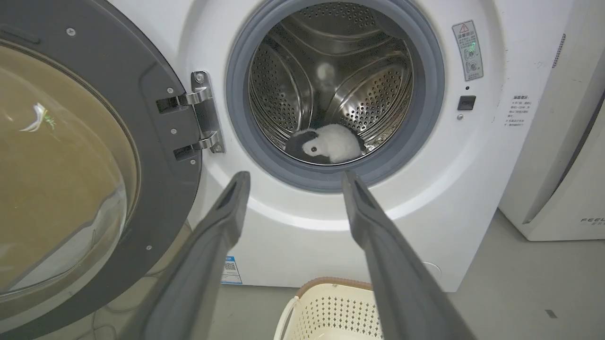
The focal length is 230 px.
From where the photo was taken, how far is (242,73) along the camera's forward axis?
35.7 centimetres

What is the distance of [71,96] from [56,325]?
334 millimetres

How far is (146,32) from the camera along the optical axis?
32.1cm

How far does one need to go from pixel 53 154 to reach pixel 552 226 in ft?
3.487

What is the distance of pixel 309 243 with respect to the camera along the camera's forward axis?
497mm

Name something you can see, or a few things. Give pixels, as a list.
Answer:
- plush toy (331, 144)

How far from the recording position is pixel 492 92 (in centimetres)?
32.7

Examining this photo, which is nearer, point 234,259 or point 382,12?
point 382,12

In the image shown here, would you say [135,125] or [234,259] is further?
[234,259]

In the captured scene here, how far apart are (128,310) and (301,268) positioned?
47.1 centimetres

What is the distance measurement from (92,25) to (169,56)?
10.1cm

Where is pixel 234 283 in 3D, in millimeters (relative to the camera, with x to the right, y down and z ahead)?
(-172, 310, 600)

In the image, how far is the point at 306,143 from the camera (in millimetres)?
505

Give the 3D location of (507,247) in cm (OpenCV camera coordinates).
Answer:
(62.6, 24.9, 67.0)

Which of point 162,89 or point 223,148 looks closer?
point 162,89

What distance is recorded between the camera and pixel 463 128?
36.5 centimetres

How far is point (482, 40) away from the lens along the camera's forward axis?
303 millimetres

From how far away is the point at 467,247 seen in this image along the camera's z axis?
0.464 meters
